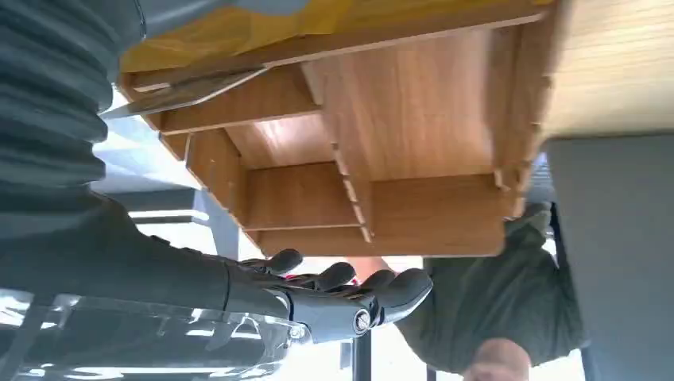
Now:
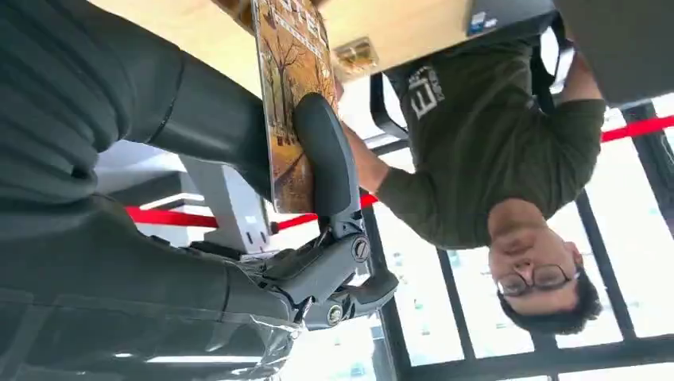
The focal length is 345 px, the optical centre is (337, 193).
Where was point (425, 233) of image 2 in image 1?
[418, 349]
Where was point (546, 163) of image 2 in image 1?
[546, 314]
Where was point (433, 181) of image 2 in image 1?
[435, 304]
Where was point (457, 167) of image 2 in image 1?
[460, 293]
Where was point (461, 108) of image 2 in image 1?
hidden
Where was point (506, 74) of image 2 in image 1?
[525, 216]
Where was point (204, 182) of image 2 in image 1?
[218, 227]
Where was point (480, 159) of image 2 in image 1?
[483, 292]
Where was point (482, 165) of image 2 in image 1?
[484, 298]
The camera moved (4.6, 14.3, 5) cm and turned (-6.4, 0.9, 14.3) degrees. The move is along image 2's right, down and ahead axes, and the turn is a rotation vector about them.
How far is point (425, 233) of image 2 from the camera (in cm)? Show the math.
In image 1: (418, 349)
Lens distortion: small
Corrected for the turn = (418, 349) rotated by (6.4, -0.9, -14.3) degrees = (439, 282)
Parallax in y = 282 − 233 = 49 px
Pixels from centre = 282 − 193 = 89 px
Depth = (focal length × move down − pixels from centre × move ahead) ÷ parallax = (345 × 14.3 − 89 × 5) ÷ 49 = (4933.5 − 445) ÷ 49 = 4488.5 ÷ 49 = 91.6 cm
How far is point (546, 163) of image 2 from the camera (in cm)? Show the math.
In image 1: (546, 314)
Lens distortion: small
Corrected for the turn = (546, 314) rotated by (6.4, -0.9, -14.3) degrees = (552, 220)
Parallax in y = 220 − 163 = 57 px
Pixels from centre = 220 − 193 = 27 px
Depth = (focal length × move down − pixels from centre × move ahead) ÷ parallax = (345 × 14.3 − 27 × 5) ÷ 57 = (4933.5 − 135) ÷ 57 = 4798.5 ÷ 57 = 84.2 cm
